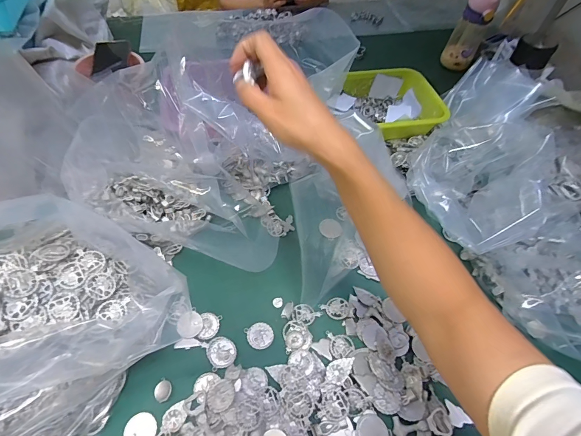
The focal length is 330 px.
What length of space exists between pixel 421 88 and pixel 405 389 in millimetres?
626

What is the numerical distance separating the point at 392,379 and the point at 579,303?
1.104 feet

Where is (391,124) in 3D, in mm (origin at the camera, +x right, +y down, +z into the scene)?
(209, -195, 690)

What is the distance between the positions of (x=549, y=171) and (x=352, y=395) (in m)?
0.527

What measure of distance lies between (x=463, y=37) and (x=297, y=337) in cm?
90.5

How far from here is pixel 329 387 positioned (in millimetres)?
434

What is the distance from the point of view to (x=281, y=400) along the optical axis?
0.425m

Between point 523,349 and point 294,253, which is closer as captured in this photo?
point 523,349

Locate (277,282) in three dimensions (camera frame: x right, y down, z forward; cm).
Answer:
(-2.2, 10.3, 53.2)

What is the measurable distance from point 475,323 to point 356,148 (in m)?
0.188

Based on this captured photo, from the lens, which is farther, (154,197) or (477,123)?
(477,123)

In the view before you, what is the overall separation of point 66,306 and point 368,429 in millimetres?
395

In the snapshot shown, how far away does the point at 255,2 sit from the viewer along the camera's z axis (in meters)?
1.101

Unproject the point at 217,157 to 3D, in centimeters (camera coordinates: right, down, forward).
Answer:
(-13.7, -11.2, 60.3)

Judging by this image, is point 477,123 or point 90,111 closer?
point 90,111

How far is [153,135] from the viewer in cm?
60.5

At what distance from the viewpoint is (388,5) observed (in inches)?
42.68

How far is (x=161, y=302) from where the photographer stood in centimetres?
42.6

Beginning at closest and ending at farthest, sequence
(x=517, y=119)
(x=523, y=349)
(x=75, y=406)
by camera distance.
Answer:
1. (x=523, y=349)
2. (x=75, y=406)
3. (x=517, y=119)

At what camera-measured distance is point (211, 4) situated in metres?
1.392

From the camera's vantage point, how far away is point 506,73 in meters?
0.704

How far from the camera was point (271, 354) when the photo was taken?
465mm

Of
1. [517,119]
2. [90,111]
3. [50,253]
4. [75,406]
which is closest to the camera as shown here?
[75,406]
